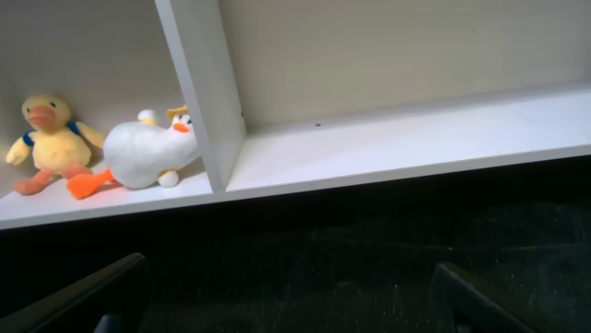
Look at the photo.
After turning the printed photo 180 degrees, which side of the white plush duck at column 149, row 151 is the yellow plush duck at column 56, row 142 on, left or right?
right
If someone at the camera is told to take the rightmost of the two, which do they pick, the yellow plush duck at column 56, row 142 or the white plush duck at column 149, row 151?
the white plush duck
